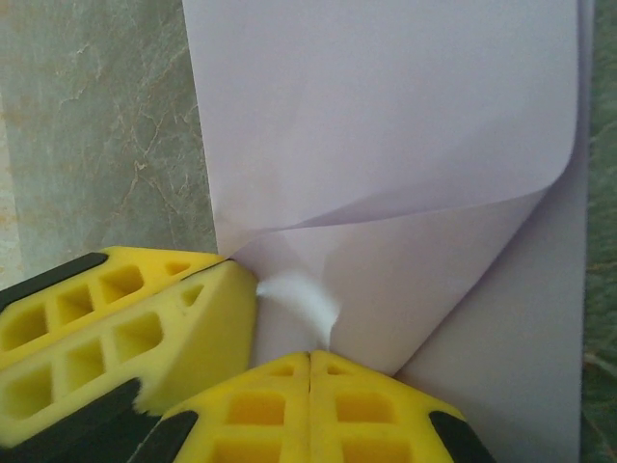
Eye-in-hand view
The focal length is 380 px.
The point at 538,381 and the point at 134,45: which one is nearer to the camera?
The point at 538,381.

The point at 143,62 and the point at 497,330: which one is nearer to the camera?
The point at 497,330.

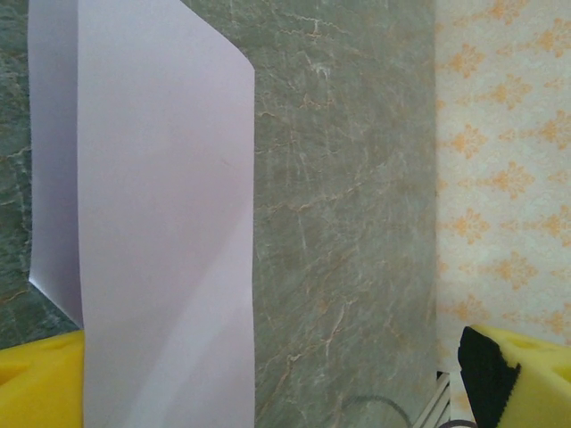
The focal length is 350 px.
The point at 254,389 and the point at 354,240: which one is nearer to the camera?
The point at 254,389.

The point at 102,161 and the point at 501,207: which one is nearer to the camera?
The point at 102,161.

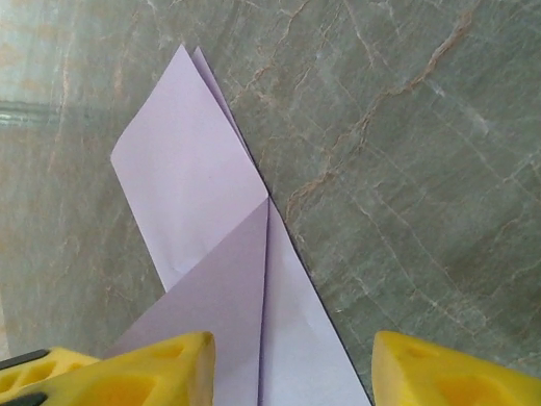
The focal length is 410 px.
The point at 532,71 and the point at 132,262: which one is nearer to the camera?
The point at 532,71.

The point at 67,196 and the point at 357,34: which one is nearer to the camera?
The point at 357,34.

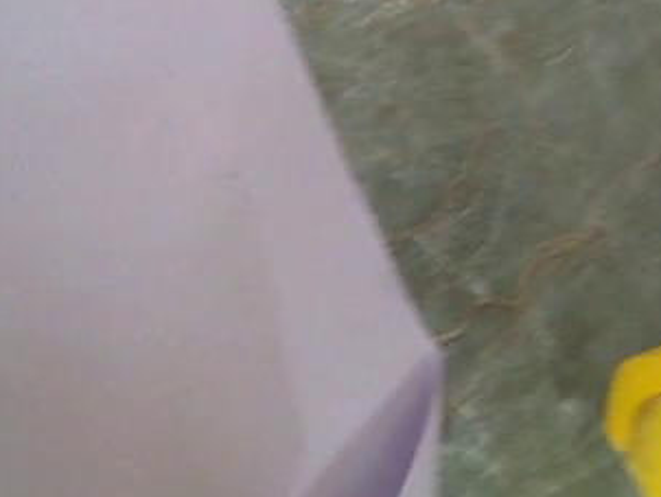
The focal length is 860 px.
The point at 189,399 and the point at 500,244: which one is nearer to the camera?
The point at 189,399.

